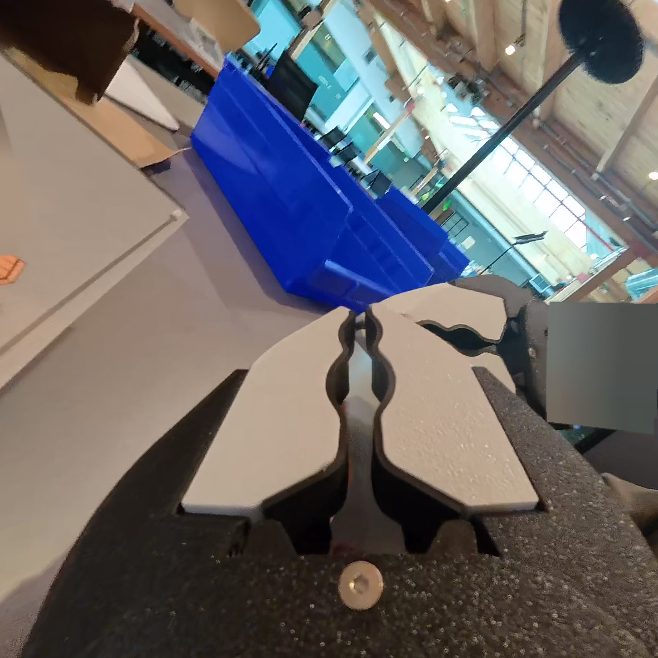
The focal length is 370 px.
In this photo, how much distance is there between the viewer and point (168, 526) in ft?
0.207

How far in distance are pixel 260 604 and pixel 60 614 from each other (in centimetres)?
2.9

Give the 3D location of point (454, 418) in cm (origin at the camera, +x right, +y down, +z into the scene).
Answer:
(2.8, 2.0, 7.8)

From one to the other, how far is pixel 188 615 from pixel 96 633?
13 mm

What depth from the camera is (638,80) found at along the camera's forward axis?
3.386 m

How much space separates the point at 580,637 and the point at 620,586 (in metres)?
0.013

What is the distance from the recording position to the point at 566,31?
1399 mm

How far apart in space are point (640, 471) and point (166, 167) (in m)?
1.043

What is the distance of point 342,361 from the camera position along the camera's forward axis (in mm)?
100

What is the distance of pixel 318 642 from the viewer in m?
0.044

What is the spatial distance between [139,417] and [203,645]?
0.133m

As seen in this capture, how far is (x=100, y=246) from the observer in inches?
4.60

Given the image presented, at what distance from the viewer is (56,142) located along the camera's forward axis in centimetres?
13.1

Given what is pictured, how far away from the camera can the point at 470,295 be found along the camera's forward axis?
183 millimetres

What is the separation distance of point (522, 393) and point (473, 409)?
12.9cm

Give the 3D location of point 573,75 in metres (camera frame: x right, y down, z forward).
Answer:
(2.925, -2.992, 4.120)

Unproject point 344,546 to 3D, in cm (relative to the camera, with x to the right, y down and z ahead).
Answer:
(0.9, 11.4, 18.8)

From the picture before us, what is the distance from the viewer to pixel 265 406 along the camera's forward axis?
3.37 inches
